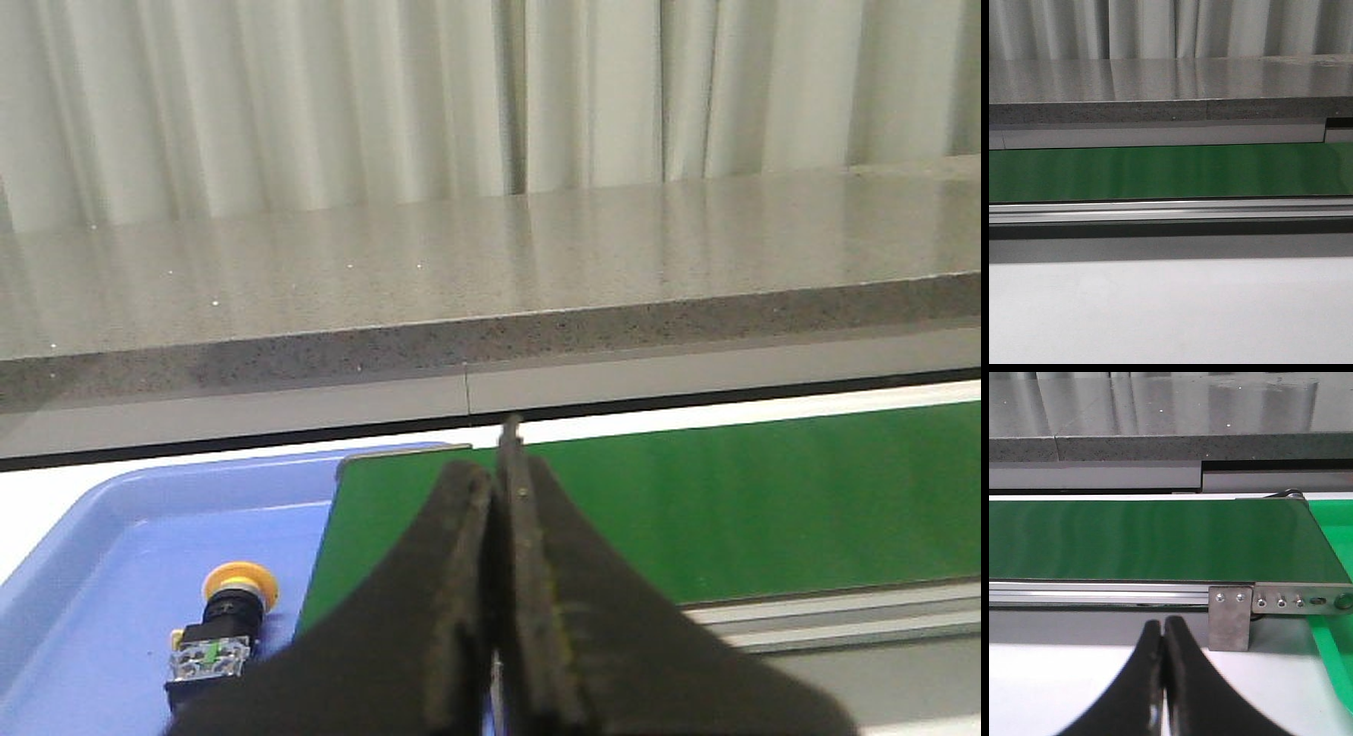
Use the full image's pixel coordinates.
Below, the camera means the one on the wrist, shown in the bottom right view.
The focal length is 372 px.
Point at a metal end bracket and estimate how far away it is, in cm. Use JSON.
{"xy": [1231, 616], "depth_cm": 30.1}
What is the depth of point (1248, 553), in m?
0.323
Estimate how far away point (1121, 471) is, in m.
0.597
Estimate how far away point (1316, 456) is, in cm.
55.0
